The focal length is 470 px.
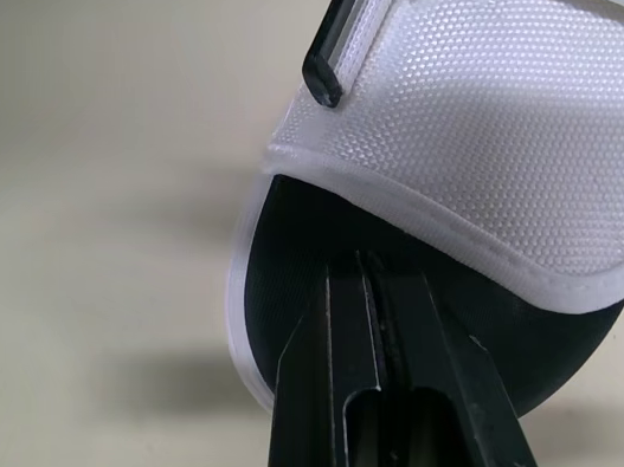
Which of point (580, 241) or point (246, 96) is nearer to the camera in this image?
point (580, 241)

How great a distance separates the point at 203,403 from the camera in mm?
102

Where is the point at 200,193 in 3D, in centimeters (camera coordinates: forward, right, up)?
(11.0, -2.6, 0.9)

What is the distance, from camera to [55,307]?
3.99 inches

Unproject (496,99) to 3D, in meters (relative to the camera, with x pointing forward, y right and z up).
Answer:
(0.089, 0.036, 0.026)

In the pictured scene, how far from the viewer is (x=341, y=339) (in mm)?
65

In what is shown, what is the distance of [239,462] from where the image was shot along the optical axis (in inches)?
3.95

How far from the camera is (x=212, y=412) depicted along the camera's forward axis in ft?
0.335

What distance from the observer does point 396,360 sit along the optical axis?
6.3 centimetres

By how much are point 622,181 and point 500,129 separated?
0.028 meters

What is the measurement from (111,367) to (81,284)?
1.9 centimetres

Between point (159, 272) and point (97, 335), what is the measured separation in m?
0.018

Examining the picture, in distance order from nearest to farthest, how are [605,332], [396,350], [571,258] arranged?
[396,350], [571,258], [605,332]

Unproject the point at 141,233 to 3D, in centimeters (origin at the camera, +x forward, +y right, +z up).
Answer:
(10.8, -3.9, 0.0)

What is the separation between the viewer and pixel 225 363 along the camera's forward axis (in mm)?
105

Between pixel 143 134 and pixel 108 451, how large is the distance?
0.071 m

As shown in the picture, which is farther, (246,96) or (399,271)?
(246,96)

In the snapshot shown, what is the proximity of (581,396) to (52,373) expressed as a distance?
4.84 inches

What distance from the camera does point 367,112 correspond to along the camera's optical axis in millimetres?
91

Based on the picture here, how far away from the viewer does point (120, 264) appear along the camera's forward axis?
106mm

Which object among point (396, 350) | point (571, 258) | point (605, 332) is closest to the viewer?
point (396, 350)

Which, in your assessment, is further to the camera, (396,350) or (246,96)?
(246,96)
